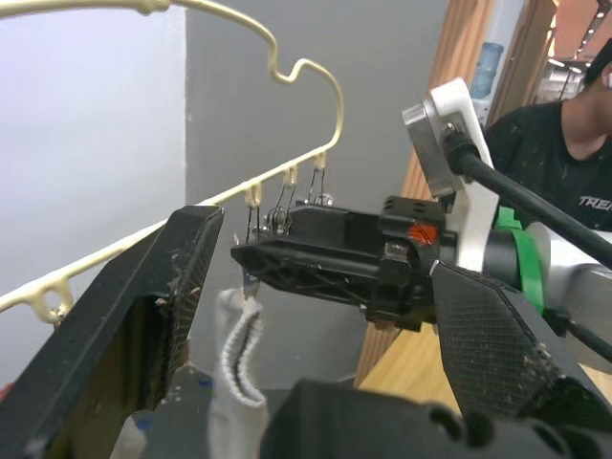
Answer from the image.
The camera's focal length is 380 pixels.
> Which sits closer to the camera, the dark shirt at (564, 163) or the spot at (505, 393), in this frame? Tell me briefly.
The spot at (505, 393) is closest.
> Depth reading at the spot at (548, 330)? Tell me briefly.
That's 6.7 cm.
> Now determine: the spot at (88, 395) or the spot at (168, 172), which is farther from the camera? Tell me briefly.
The farther one is the spot at (168, 172).
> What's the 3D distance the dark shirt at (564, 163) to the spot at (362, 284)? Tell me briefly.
That's roughly 93.2 cm.
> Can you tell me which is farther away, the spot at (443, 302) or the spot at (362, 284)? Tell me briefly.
The spot at (362, 284) is the more distant one.
